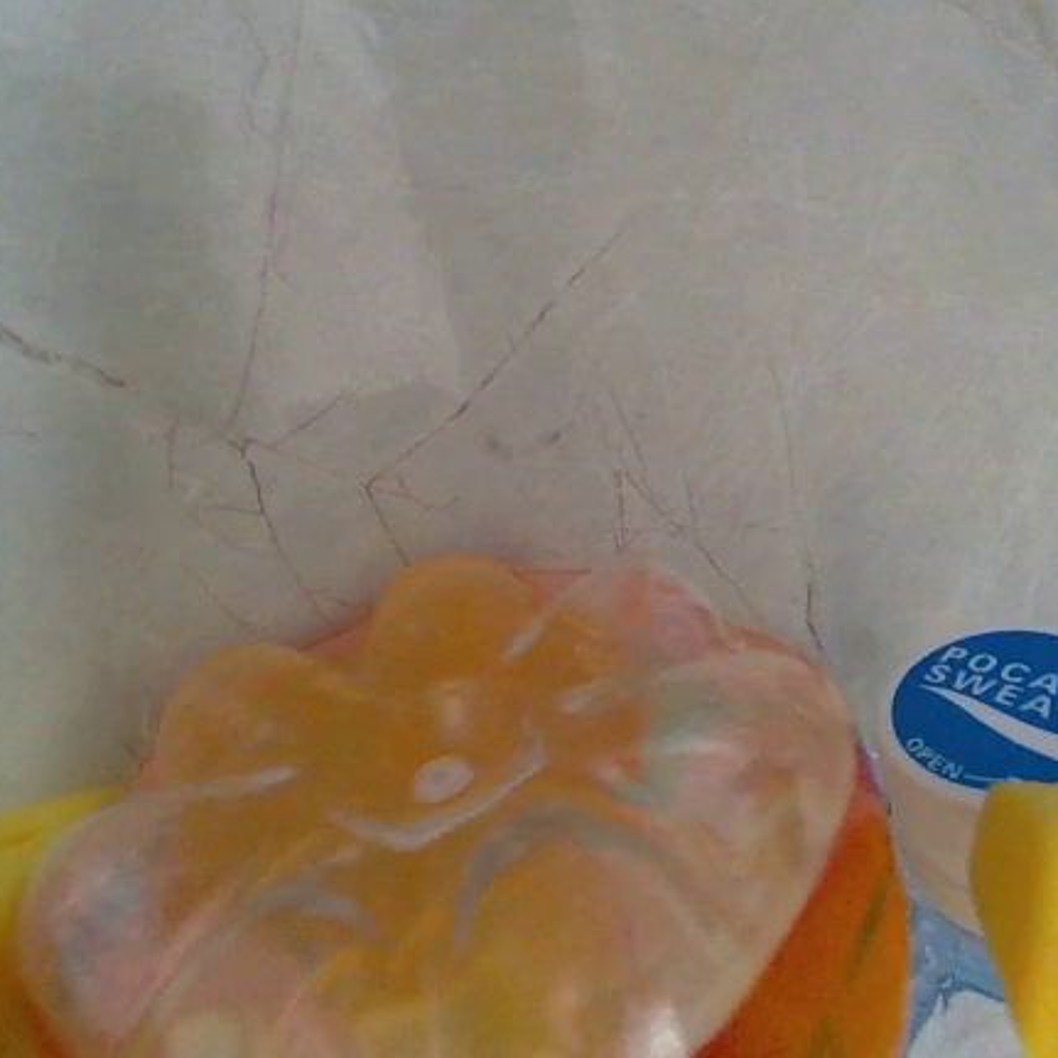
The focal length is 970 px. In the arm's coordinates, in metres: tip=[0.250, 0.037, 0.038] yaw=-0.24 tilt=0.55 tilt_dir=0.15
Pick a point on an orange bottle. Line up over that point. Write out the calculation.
Orange bottle: at (450, 838)
Going straight down, the gripper lands at: (566, 836)
Gap right in the picture ≈ -0.016 m
Gap up in the picture ≈ 0.011 m
Picture right, in the arm's axes = (cos(yaw), sin(yaw)) = (cos(-0.24), sin(-0.24)) = (0.971, -0.238)
Picture up, in the arm's axes = (-sin(yaw), cos(yaw)) = (0.238, 0.971)
Move = gap right * picture right + gap up * picture up = -0.016 * (0.971, -0.238) + 0.011 * (0.238, 0.971) = (-0.013, 0.014) m
Goal = tip + move = (0.250, 0.037) + (-0.013, 0.014) = (0.237, 0.051) m
Distance to move = sqrt((-0.013)^2 + 0.014^2) = 0.019 m
Already lined up (within 0.02 m)? 0.019 < 0.02, so yes
